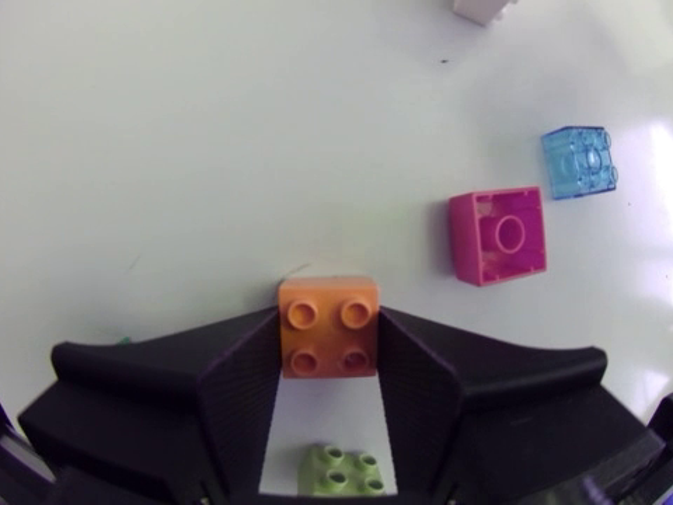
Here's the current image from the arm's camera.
### i need the depth for the spot at pixel (537, 155)
120mm.

### Determine the distance from the spot at pixel (89, 205) to the spot at pixel (307, 206).
98mm.

### What's the camera's distance to the spot at pixel (303, 42)?
110mm.

### what's the real distance the spot at pixel (459, 101) to the spot at pixel (241, 39)
96mm.

### What's the range from the camera to the spot at pixel (114, 314)?
112mm.

